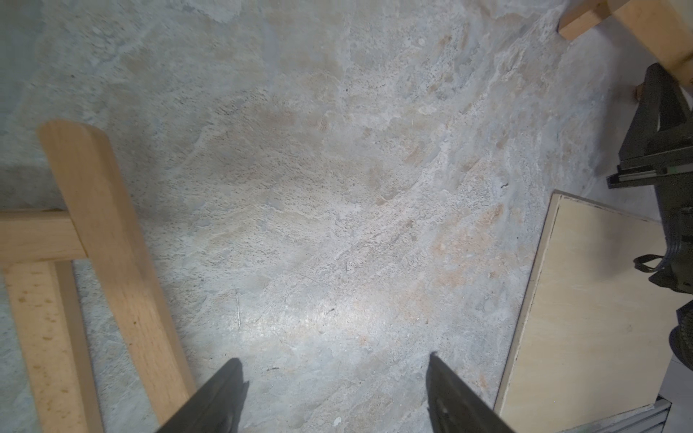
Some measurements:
Query: Compare point (390,78) with point (488,116): which one is closer to the camera?
Result: point (390,78)
Query: Which is the more faraway one, point (337,167) or point (401,363)?
Result: point (401,363)
Query: Point (313,33) and point (401,363): distance?
Result: 25.6cm
Query: What's the depth of point (313,33) in this frame?
Result: 15.1cm
Query: Camera-to-point (339,84) range?
Result: 16.2cm
Query: what depth is point (417,94) at
Result: 18.3cm
